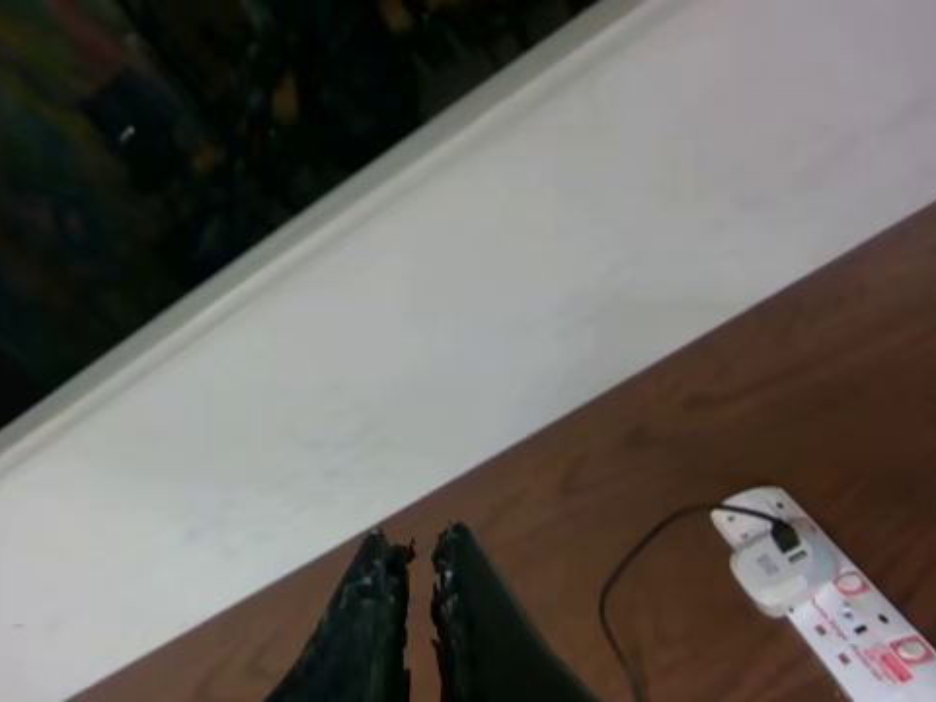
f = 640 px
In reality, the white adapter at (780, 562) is seventy-two millimetres wide.
